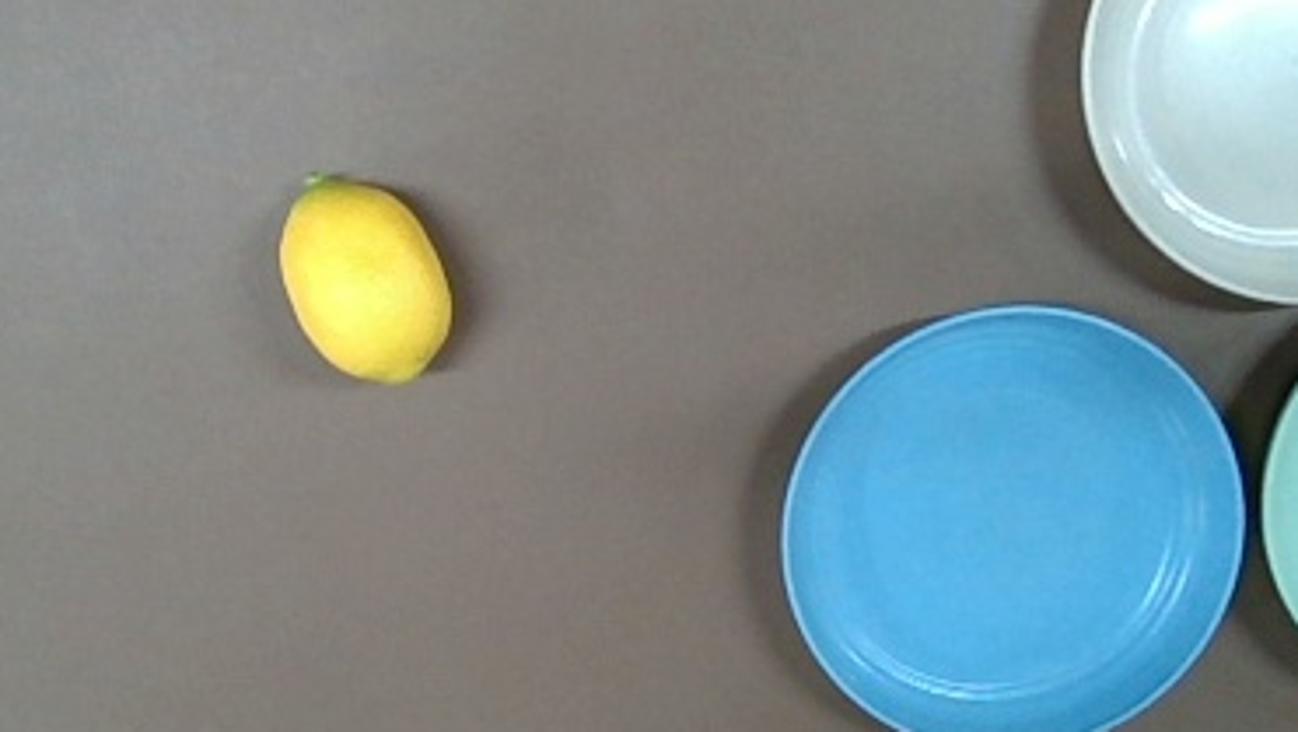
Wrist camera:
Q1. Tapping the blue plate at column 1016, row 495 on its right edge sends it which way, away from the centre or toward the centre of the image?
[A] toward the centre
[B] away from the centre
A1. [A]

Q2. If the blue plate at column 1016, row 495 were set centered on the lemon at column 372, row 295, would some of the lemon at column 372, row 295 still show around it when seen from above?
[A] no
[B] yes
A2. [A]

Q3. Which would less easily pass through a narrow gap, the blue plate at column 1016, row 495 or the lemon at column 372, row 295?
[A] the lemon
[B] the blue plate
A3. [B]

